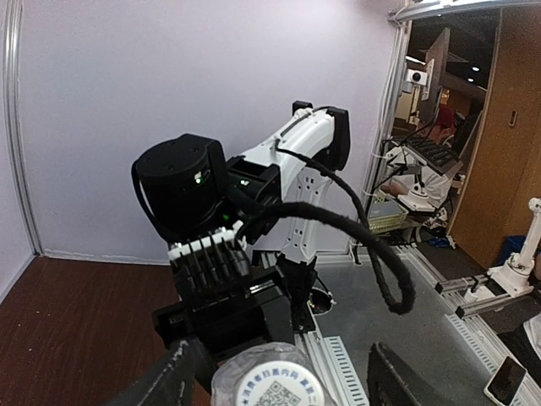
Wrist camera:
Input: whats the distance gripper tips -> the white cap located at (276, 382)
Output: 1.4 cm
